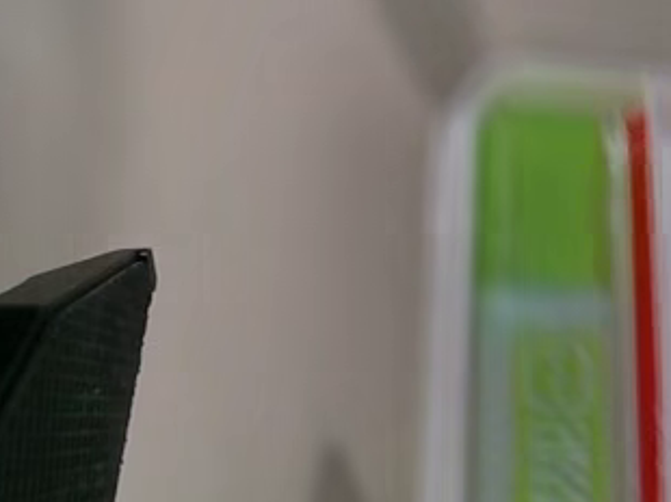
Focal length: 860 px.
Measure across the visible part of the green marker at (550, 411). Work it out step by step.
Actual size ≈ 2.5 cm
Edges: (476, 411), (612, 411)
Apparent size = 612 - 476 = 136 px
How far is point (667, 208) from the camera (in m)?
0.162
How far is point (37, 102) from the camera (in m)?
0.160
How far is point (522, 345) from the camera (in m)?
0.152
